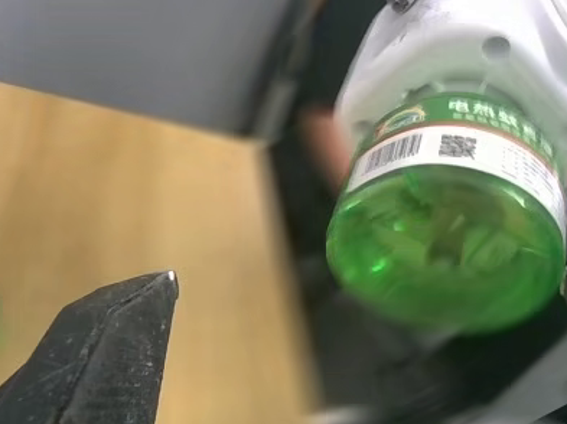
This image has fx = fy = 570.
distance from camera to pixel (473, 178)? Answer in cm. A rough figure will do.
10

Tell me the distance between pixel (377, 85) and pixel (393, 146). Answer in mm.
25

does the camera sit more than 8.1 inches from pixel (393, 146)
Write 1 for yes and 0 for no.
0

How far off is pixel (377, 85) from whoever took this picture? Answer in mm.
127

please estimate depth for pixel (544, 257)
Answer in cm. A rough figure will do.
10

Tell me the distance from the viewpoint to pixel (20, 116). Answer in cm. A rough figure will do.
50

